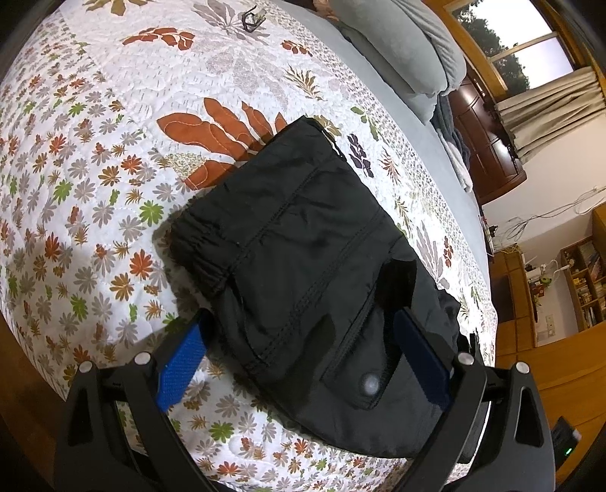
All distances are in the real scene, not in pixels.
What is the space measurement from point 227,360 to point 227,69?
0.861ft

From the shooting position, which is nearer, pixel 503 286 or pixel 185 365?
pixel 185 365

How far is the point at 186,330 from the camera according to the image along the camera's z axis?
0.085 m

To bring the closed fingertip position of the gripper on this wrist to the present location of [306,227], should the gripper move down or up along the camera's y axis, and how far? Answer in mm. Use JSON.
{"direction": "up", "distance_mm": 47}

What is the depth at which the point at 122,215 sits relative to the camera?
0.095m

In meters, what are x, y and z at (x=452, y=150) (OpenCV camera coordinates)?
(0.869, -0.575, 1.078)

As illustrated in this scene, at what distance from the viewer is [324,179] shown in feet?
0.506

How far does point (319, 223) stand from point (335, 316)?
0.056 meters

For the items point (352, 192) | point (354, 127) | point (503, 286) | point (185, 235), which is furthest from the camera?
point (503, 286)

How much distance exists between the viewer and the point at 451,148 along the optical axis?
42.48 inches

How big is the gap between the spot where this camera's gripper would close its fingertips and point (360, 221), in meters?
0.077

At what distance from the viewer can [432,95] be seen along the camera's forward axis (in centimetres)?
80.8

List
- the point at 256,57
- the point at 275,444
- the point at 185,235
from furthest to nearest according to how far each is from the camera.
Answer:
1. the point at 256,57
2. the point at 275,444
3. the point at 185,235

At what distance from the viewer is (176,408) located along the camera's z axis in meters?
0.084

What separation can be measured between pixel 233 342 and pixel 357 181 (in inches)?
5.78

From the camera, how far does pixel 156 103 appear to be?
11.8cm

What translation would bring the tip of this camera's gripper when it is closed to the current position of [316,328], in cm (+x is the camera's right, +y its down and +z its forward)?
(0.7, 0.9, -1.0)

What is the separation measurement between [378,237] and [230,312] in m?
0.129

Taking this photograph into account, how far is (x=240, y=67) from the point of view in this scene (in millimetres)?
197

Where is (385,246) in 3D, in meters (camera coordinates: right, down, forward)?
(0.066, -0.001, 0.182)

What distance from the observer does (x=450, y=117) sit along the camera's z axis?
3.409 feet

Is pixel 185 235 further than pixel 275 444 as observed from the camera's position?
No

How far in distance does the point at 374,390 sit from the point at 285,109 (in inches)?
10.99

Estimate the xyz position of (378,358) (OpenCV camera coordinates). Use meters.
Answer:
(0.051, 0.075, 0.140)

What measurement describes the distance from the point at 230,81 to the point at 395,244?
8.89 inches

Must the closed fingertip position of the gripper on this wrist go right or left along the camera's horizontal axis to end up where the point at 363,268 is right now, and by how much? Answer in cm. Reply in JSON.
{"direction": "right", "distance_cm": 4.1}

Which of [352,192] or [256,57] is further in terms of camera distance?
[256,57]
